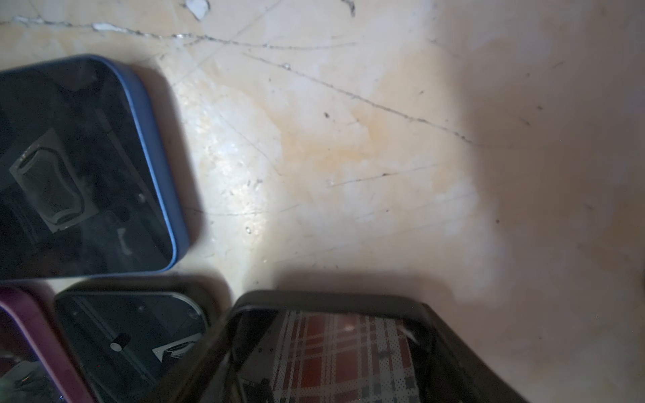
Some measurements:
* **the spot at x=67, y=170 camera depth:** 3in.
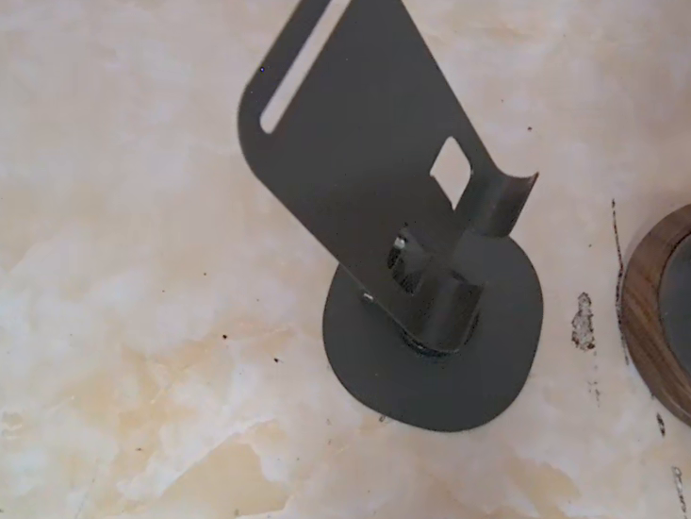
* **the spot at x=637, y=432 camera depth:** 9in.
